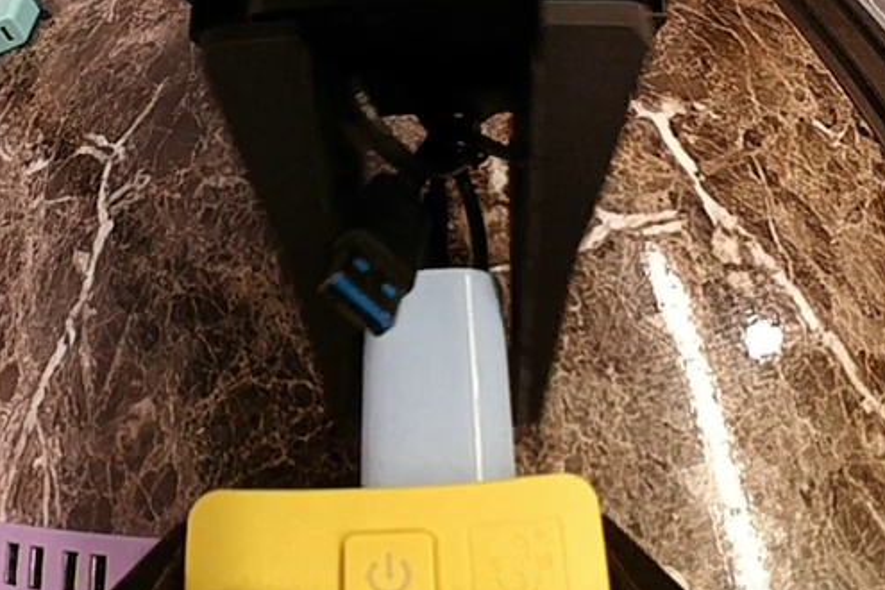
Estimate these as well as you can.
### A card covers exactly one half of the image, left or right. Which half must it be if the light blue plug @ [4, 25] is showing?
right

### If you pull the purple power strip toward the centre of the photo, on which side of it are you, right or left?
right

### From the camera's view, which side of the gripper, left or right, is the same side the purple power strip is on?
left

